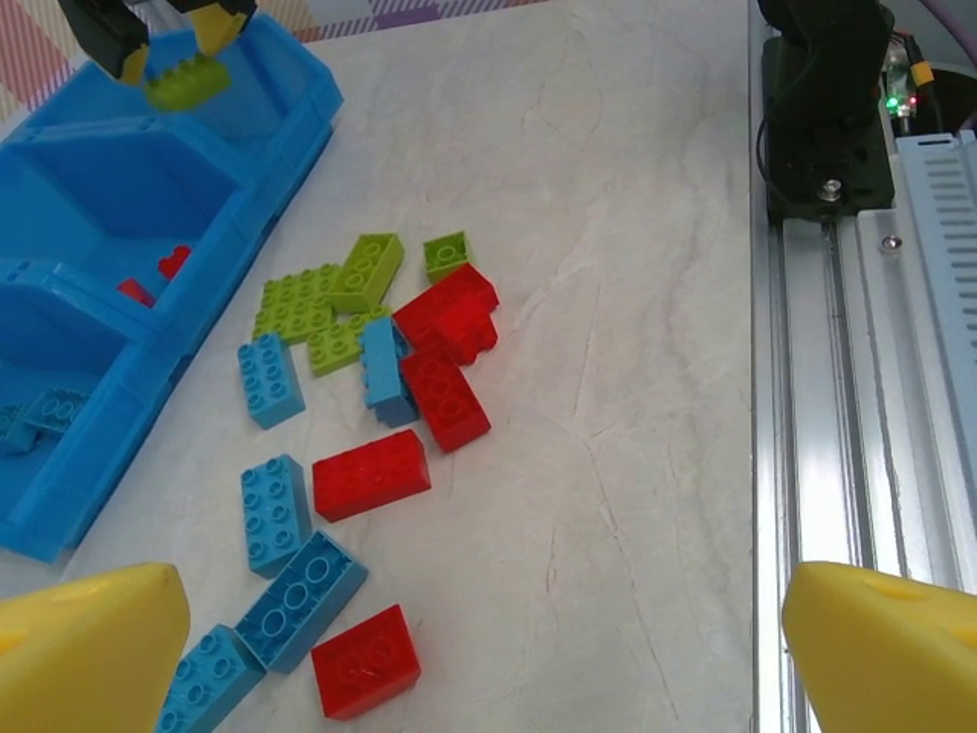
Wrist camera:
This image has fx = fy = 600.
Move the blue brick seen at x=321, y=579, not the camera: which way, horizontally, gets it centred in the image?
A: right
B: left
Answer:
A
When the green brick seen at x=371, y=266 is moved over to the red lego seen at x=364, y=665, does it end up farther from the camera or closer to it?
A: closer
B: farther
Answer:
A
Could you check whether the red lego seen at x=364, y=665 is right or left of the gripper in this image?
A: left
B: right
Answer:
A
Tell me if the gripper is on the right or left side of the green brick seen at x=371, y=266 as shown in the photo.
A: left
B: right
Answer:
B
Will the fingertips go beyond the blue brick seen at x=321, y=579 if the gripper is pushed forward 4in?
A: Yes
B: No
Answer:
B
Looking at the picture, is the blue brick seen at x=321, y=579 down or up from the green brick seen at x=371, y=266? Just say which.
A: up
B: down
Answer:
B
